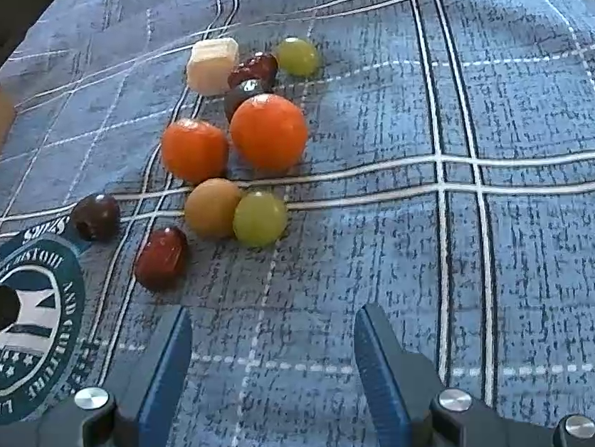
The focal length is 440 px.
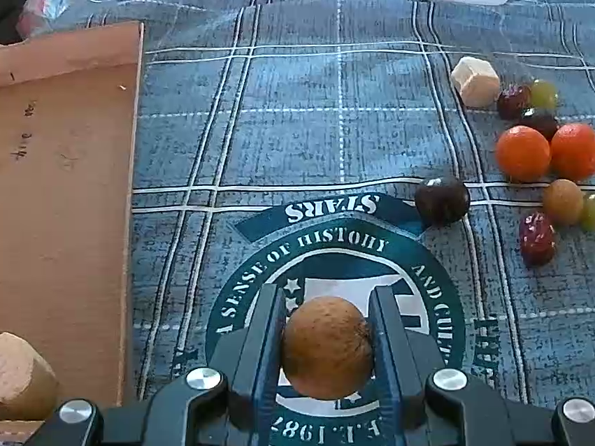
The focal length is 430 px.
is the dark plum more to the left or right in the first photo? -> left
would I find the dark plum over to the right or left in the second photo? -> right
